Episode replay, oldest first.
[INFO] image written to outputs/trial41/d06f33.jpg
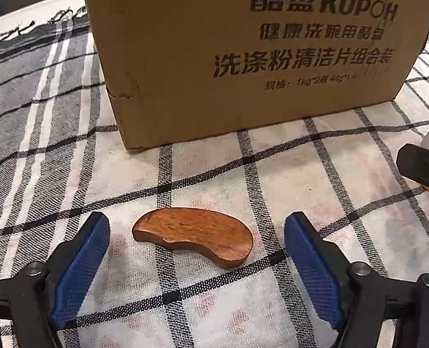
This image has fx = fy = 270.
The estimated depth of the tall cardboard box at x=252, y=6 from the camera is 9.7 centimeters.
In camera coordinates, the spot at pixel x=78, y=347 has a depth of 9.2 centimeters.
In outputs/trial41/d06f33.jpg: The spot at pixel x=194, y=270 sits 12.0 centimeters from the camera.
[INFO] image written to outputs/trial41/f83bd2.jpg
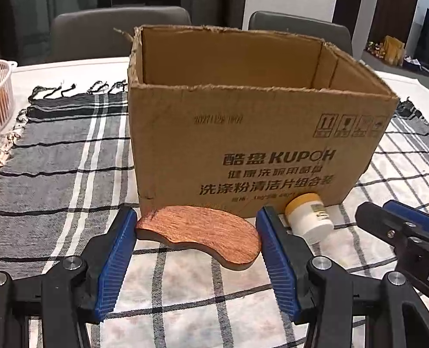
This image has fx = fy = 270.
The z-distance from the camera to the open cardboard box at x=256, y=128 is 18.6 centimeters.
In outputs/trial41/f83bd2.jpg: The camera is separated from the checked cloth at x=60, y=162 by 29.8 centimeters.
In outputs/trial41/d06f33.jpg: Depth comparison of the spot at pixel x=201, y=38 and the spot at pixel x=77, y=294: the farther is the spot at pixel x=201, y=38.
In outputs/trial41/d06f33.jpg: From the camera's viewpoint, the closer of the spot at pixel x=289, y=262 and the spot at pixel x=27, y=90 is the spot at pixel x=289, y=262.
